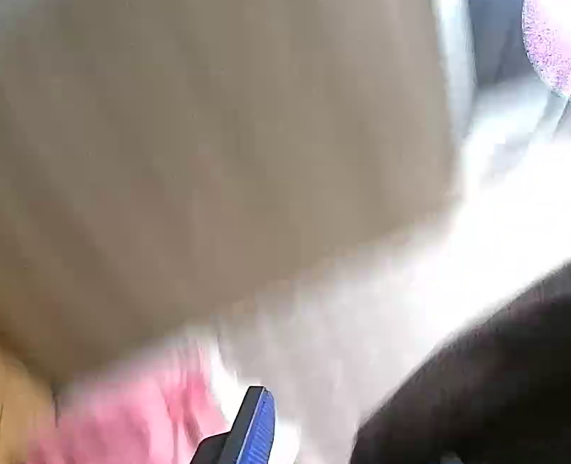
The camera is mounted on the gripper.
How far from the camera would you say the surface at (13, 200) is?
0.424 meters.

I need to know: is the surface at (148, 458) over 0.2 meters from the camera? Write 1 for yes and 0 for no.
1

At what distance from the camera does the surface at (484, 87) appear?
0.583 meters.

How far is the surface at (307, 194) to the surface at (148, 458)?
0.317 meters.

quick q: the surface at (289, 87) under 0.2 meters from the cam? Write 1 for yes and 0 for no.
0

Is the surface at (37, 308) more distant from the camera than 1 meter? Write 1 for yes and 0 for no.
0

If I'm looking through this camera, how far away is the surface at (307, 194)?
0.473 meters.

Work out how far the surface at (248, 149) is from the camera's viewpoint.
0.435 meters.

